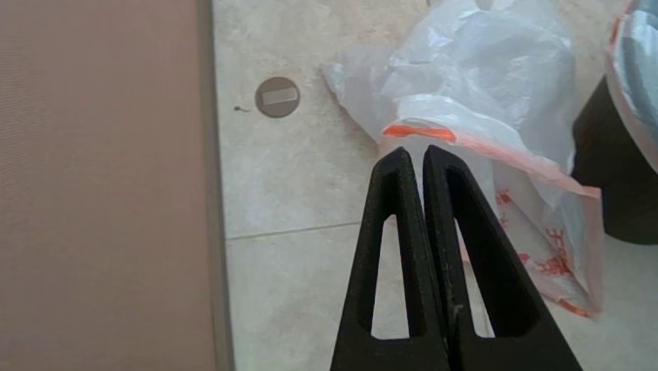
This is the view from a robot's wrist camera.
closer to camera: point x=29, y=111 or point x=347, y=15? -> Point x=29, y=111.
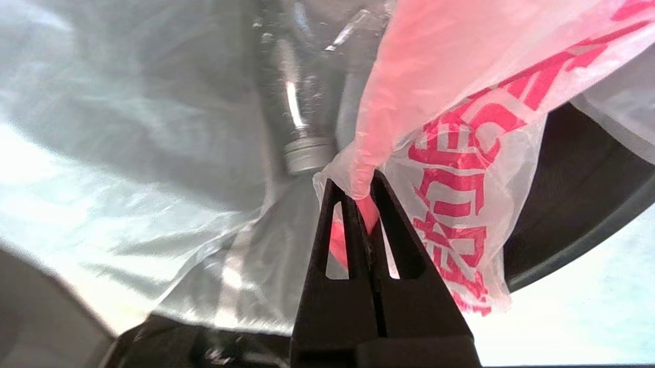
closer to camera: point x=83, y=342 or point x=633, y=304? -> Point x=633, y=304.
